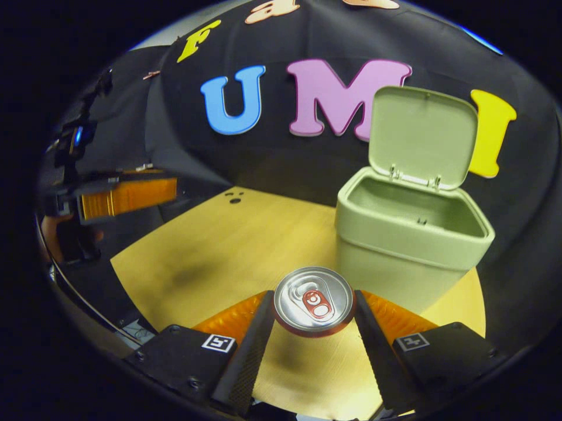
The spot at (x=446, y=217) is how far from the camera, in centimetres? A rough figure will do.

The camera sees the spot at (x=446, y=217) at a depth of 25cm.

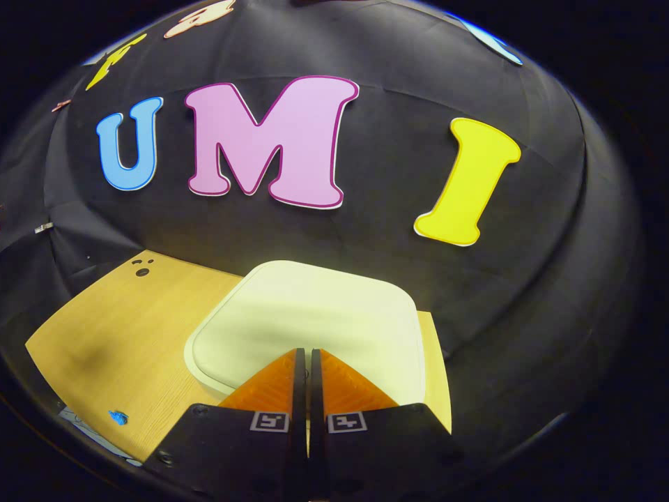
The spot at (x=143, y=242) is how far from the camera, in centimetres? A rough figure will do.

The camera sees the spot at (x=143, y=242) at a depth of 61cm.

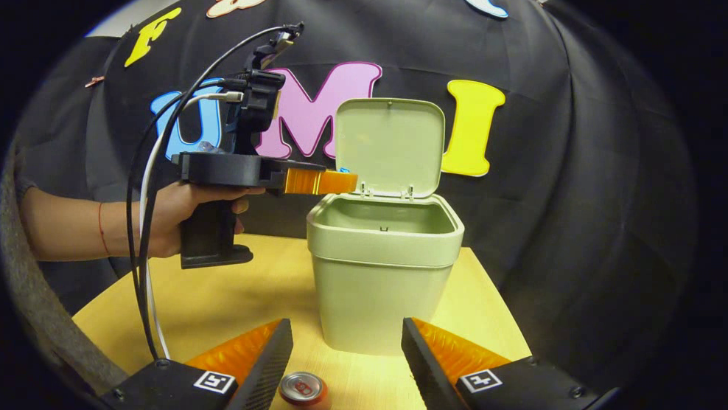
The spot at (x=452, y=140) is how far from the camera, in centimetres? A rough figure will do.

The camera sees the spot at (x=452, y=140) at a depth of 57cm.

